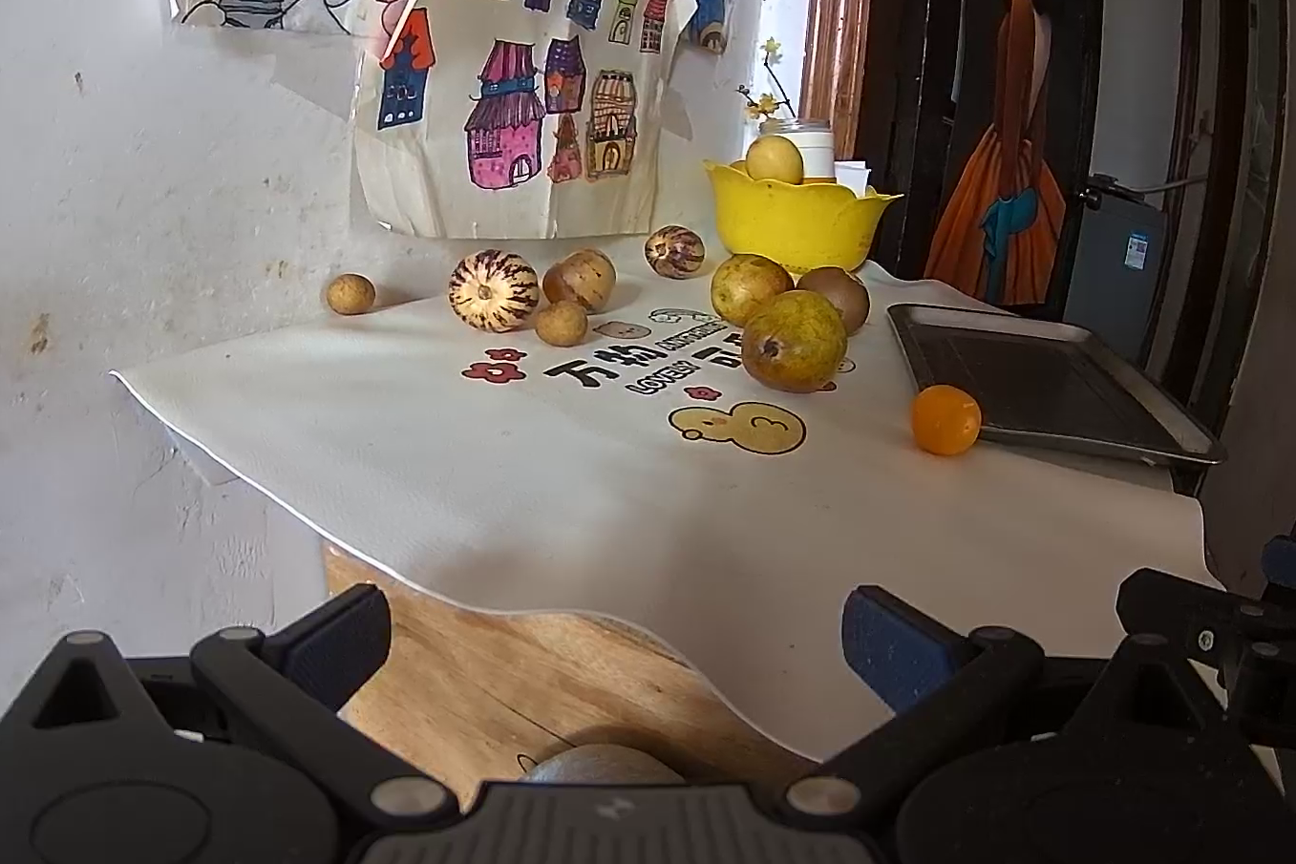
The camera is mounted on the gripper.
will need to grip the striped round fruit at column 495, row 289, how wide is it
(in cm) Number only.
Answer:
5.3
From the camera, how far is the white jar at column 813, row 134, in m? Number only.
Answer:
0.663
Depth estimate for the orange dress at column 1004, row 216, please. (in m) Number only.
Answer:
1.163
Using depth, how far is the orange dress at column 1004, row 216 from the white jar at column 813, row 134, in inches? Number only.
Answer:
29.1
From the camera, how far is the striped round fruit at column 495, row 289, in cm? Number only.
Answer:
39.5
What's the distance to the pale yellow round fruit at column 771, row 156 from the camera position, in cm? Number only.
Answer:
63.2
